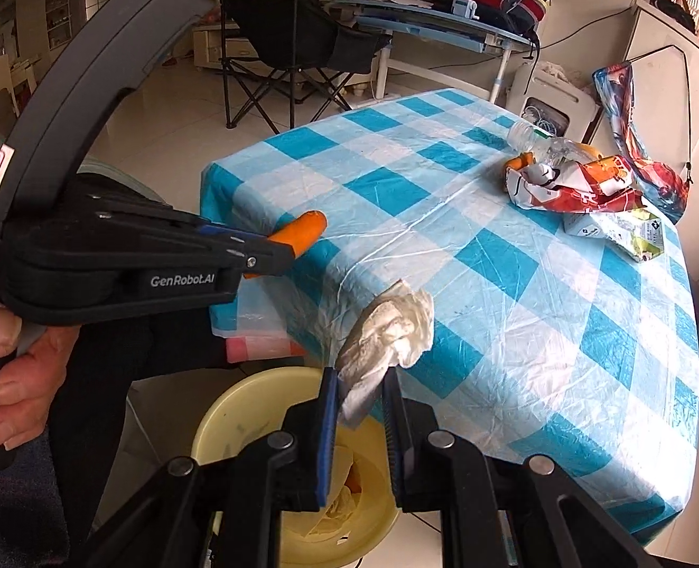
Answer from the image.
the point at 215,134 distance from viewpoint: 1234 mm.
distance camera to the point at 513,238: 242 mm.
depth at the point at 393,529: 418 mm.
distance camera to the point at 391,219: 234 mm.
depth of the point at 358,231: 220 mm.
